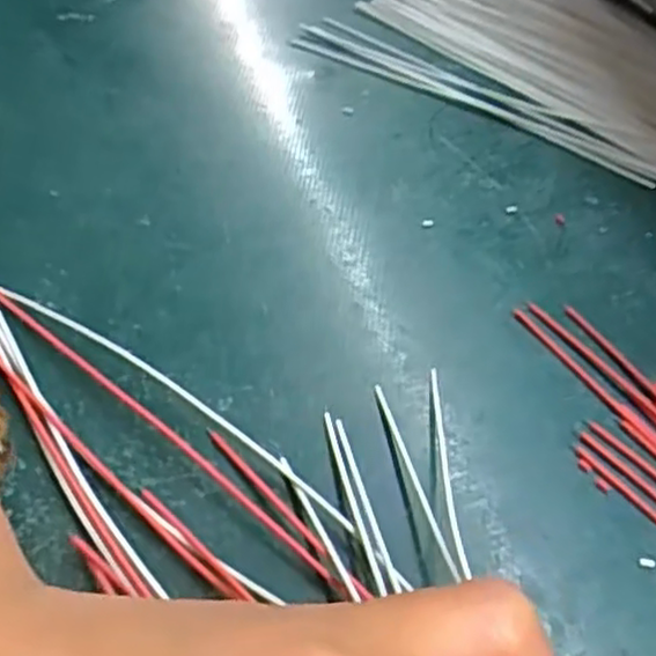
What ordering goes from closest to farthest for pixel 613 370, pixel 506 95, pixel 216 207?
1. pixel 613 370
2. pixel 216 207
3. pixel 506 95

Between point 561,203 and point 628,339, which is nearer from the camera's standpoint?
point 628,339

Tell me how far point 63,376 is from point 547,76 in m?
0.18

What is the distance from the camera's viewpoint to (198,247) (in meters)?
0.23

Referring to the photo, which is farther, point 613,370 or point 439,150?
point 439,150

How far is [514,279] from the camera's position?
22.4cm

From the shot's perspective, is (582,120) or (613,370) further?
(582,120)

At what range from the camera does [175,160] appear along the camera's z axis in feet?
0.83

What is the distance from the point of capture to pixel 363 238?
234 mm

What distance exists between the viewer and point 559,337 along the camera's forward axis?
0.695 feet

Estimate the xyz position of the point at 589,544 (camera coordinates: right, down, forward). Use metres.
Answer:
(0.057, 0.047, 0.177)

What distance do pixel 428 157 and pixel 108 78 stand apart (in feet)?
0.39

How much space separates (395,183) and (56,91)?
0.418 feet

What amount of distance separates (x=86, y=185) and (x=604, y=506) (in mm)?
173

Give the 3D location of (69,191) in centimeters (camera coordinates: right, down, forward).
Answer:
(-7.8, -4.1, 24.8)

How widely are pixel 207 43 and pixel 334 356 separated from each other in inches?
5.57

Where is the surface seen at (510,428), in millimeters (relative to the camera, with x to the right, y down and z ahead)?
(45, 25, 199)

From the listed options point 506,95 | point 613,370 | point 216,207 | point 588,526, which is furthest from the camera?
point 506,95

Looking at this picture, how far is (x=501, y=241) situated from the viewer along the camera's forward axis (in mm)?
233

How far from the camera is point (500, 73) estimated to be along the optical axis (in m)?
0.28

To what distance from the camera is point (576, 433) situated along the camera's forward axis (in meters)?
0.19

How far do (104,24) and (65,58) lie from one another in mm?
19

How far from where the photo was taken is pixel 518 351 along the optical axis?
21.2cm
